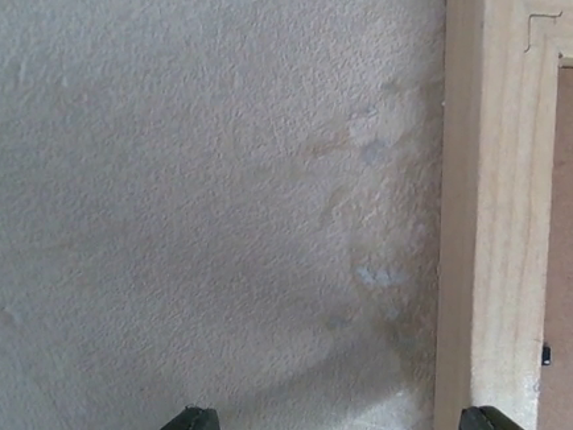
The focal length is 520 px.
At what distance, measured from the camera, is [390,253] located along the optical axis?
0.338 feet

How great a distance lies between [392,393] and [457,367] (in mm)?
16

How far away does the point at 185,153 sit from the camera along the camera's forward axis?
9.7 cm

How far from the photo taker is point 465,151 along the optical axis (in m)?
0.094

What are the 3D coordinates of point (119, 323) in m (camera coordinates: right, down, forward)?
(-0.031, 0.020, 0.097)

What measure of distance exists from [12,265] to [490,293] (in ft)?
0.282

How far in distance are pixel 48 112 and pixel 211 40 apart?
31 mm

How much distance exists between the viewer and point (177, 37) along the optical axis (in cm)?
9.6

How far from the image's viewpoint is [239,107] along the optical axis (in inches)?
3.86

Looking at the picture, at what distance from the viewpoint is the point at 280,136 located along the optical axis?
99mm

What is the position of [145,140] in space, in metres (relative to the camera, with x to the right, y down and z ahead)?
(-0.025, -0.013, 0.096)

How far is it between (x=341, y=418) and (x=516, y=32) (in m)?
0.081

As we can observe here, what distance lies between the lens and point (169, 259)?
0.321ft

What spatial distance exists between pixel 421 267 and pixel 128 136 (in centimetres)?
6.2

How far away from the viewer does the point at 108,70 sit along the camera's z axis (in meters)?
0.095

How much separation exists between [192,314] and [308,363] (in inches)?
0.98

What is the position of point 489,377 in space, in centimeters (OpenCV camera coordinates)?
(3.8, 3.1, 9.2)

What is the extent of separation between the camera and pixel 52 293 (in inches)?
3.76
